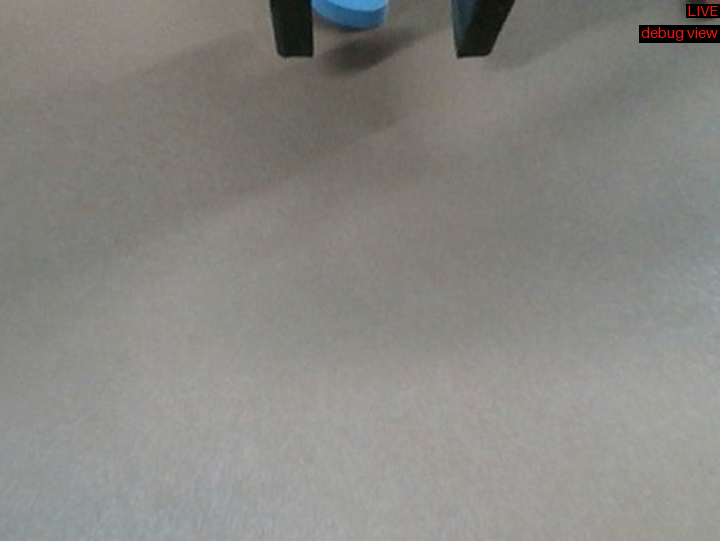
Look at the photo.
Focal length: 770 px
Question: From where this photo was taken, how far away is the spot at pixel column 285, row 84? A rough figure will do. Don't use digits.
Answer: one hundred seventy-nine millimetres

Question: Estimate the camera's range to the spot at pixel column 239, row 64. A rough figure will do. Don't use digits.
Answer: one hundred eighty-one millimetres

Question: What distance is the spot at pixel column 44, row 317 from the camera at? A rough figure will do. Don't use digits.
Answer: one hundred sixty-nine millimetres

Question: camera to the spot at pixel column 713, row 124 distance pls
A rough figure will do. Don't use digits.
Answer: one hundred seventy-seven millimetres

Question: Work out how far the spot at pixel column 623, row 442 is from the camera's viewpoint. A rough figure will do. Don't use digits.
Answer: one hundred sixty-three millimetres

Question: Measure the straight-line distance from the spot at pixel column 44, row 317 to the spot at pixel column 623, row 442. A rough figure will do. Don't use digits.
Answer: one hundred twenty-nine millimetres

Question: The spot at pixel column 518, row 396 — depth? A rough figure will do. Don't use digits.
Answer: one hundred sixty-five millimetres

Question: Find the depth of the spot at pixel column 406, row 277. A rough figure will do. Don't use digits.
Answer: one hundred seventy millimetres

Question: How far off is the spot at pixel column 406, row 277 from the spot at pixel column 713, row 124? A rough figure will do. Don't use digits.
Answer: seventy-eight millimetres

